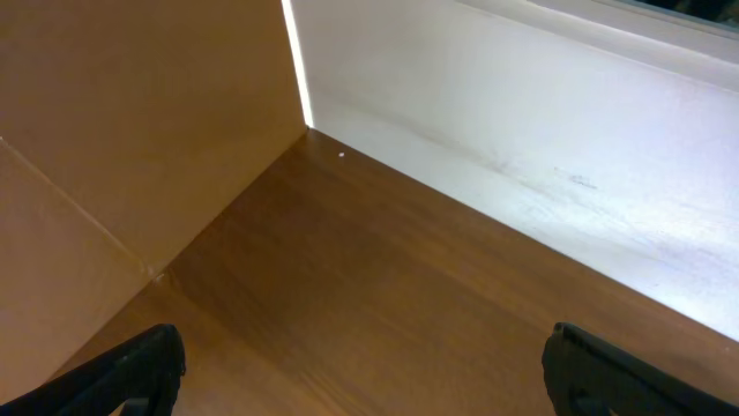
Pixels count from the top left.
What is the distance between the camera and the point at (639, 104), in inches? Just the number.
16.5
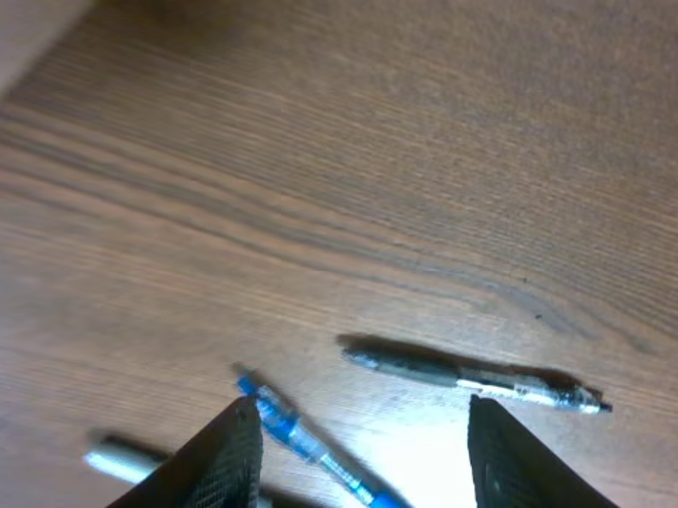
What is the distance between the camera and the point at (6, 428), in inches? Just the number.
8.5
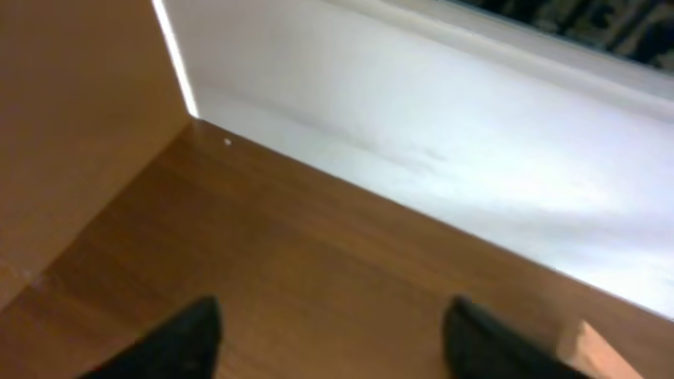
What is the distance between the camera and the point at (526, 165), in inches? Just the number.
21.1
